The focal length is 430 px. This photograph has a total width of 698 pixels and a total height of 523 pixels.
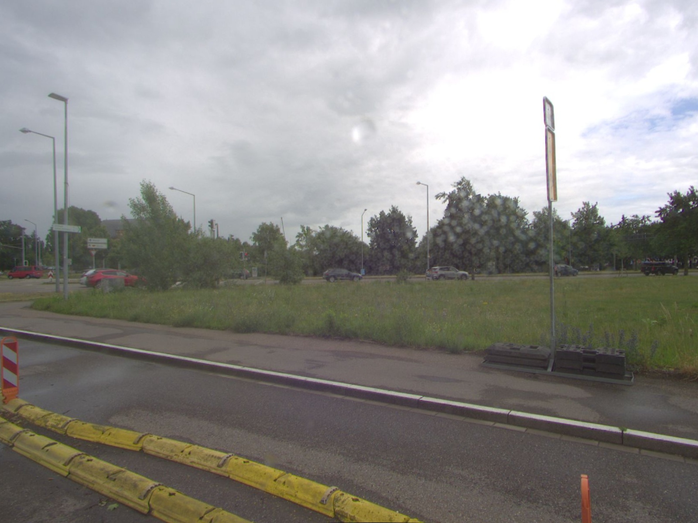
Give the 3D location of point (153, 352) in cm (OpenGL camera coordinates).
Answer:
(-350, -158, -791)

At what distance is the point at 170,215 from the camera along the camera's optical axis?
1011 inches

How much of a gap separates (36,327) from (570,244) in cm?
8216

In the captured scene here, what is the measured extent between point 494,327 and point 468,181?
38.9 metres

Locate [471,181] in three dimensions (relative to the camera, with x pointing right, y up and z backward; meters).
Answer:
(13.06, 8.25, -45.08)

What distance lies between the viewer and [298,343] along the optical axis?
26.7 feet

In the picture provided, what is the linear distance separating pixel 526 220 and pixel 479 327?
67371 millimetres

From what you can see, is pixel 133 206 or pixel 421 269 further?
pixel 421 269

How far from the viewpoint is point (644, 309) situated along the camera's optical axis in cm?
1362

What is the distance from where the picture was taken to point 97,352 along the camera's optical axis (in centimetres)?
853

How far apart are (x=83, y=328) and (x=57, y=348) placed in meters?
1.98

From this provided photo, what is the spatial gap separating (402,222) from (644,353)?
61.7m

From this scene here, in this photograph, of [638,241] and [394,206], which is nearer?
[394,206]

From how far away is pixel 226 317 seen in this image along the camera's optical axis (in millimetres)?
11123

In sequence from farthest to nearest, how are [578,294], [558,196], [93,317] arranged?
[578,294] > [93,317] > [558,196]

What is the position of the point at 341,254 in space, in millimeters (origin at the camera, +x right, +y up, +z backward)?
(-1069, 1058, -66833)

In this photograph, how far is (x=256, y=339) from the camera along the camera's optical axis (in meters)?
8.83

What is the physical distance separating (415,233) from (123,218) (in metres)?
50.6

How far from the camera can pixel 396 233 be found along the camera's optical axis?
67.4m

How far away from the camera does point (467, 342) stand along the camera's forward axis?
7.12 m

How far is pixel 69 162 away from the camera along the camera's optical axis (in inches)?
717

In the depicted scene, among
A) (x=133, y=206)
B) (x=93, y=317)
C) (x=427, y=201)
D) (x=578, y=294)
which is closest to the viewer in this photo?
(x=93, y=317)

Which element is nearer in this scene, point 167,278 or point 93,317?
point 93,317
